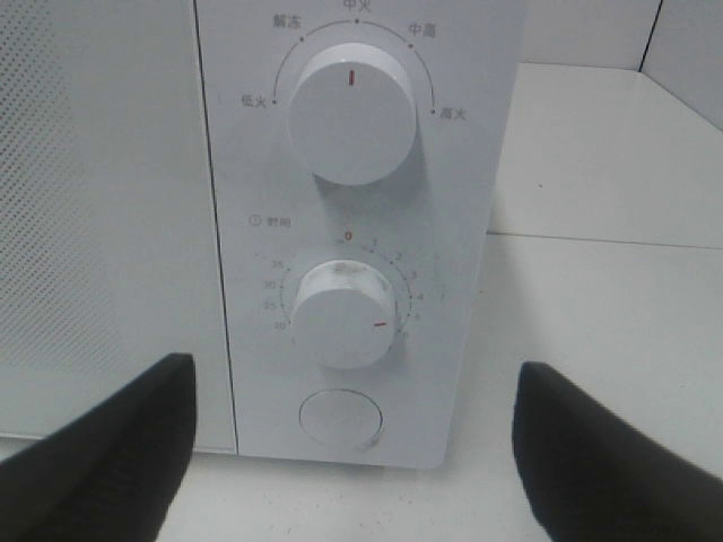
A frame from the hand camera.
**Q: in the end effector's frame, how should the end effector translate to align with the round button?**
left by 7 millimetres / down by 81 millimetres

**How far from the tips of my gripper is the timer knob?**
73 millimetres

**How far does the TCP still need to travel forward to reach the level of the round button?**
100 millimetres

